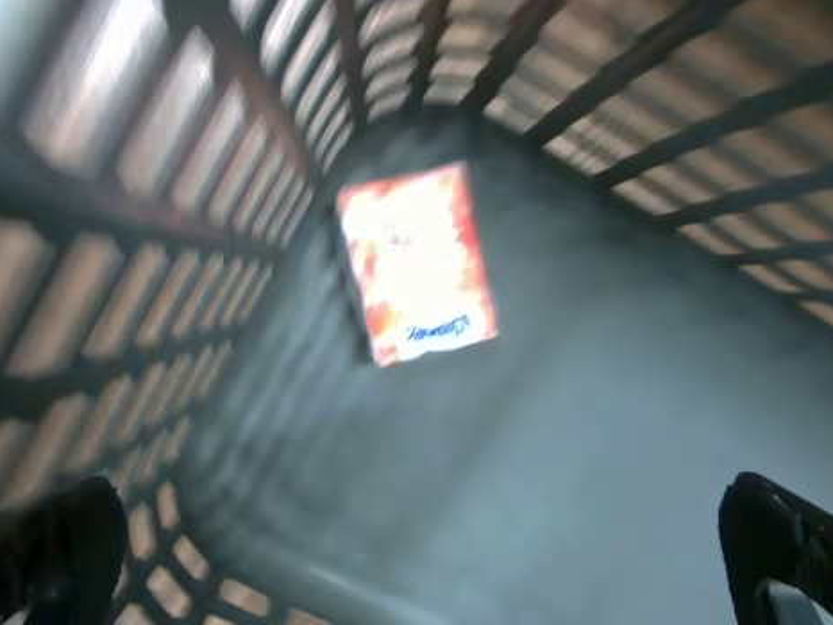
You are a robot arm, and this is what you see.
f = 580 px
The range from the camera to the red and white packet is 23.5 cm.
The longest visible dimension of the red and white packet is 7.4 cm.
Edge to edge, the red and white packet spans 5.1 cm.
